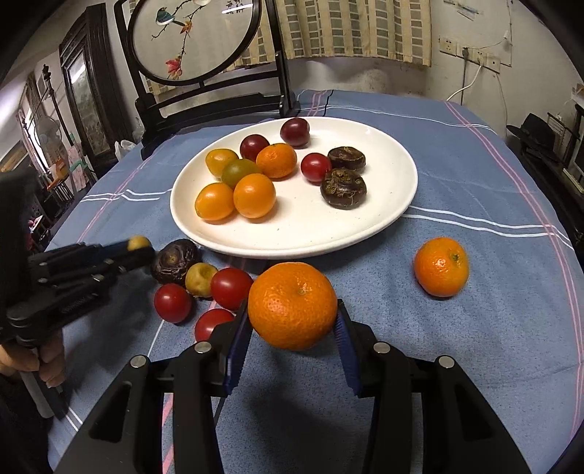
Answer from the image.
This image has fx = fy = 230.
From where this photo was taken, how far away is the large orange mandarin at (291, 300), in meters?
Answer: 0.097 meters
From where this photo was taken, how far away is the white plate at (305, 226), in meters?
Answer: 0.190 meters
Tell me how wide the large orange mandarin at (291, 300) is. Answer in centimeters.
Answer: 4.2 centimeters
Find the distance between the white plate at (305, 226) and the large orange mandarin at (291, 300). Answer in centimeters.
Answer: 10.2 centimeters
